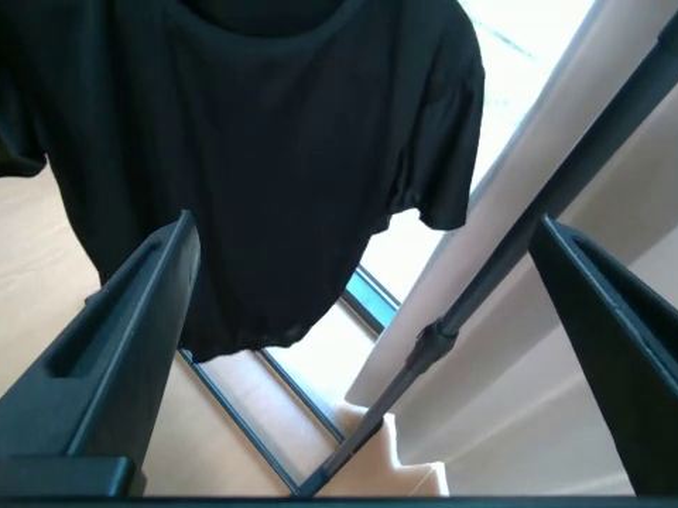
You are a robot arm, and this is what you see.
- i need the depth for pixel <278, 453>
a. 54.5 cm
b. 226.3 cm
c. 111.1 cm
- c
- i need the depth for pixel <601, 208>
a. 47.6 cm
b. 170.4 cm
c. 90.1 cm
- a
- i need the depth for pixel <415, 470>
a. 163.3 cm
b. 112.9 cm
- b
